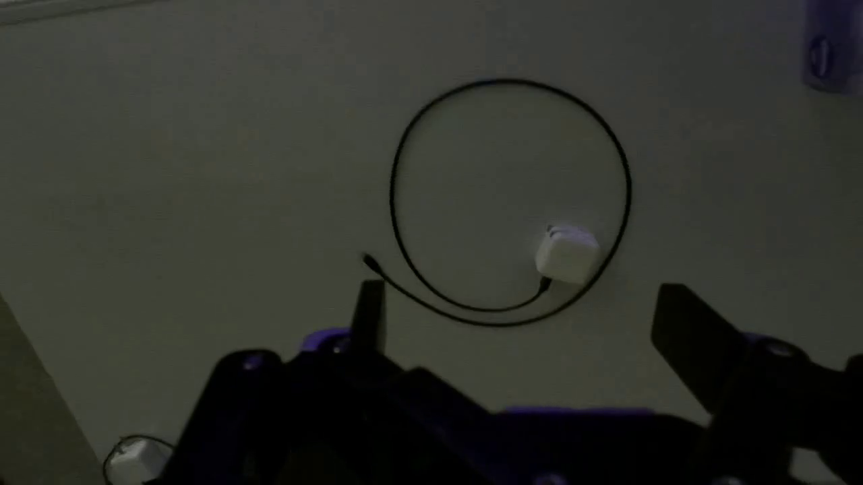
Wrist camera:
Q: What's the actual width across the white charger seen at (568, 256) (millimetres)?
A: The width across the white charger seen at (568, 256) works out to 55 millimetres.
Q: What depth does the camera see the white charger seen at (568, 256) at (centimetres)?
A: The estimated depth of the white charger seen at (568, 256) from the camera is 44.1 centimetres.
